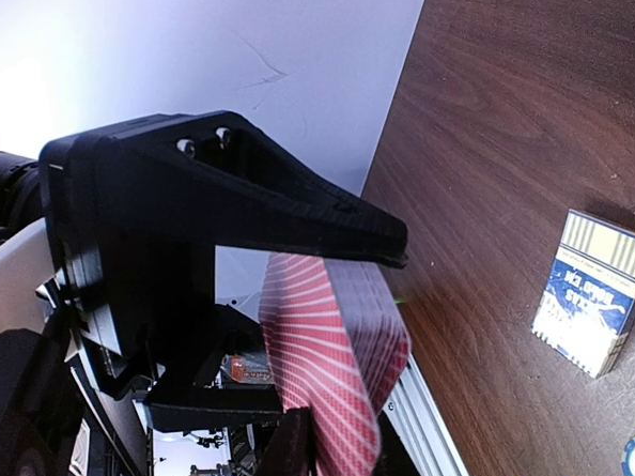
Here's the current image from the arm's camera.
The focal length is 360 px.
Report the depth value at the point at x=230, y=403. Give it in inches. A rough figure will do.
~5 inches
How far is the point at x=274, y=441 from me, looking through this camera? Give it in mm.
~75 millimeters
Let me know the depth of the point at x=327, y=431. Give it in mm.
~70 millimeters
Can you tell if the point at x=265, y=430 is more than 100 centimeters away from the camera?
yes
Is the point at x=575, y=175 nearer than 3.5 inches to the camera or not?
no
